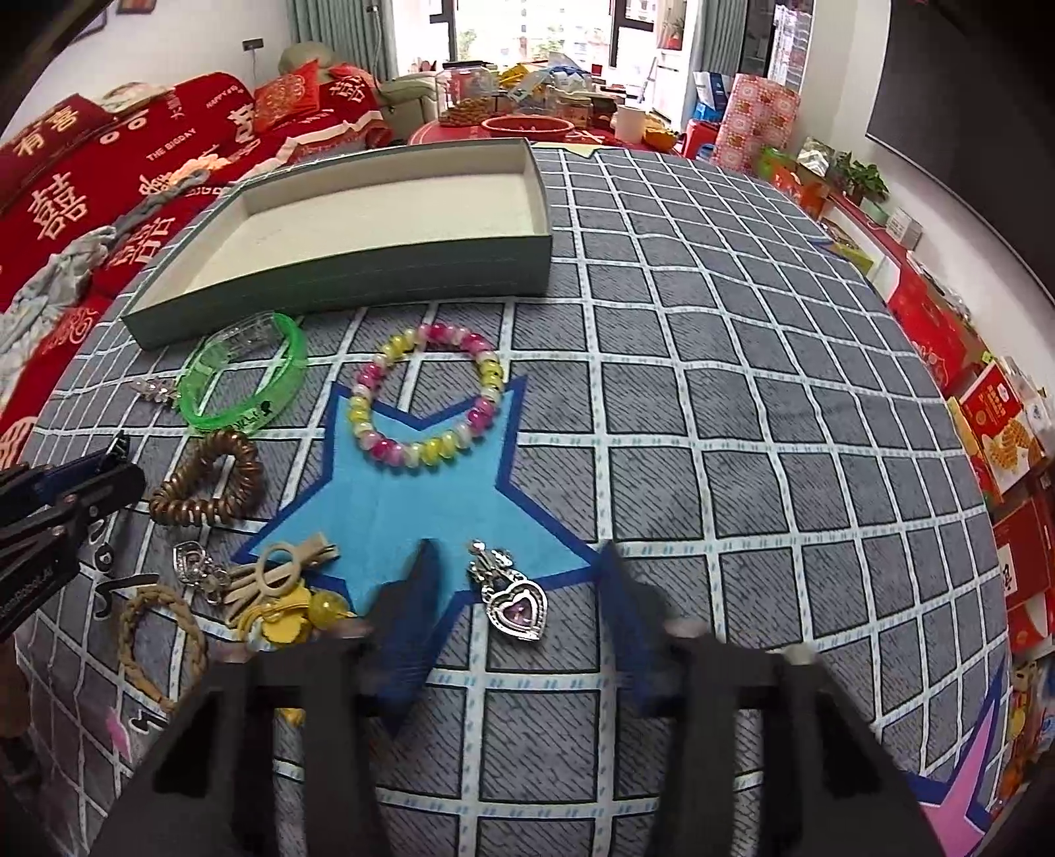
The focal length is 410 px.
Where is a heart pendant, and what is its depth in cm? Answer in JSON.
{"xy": [518, 608], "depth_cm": 11.6}
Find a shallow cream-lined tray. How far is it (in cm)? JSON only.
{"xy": [434, 221], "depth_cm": 24.5}
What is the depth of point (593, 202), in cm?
27.2
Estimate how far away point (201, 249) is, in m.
0.24
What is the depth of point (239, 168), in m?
0.84
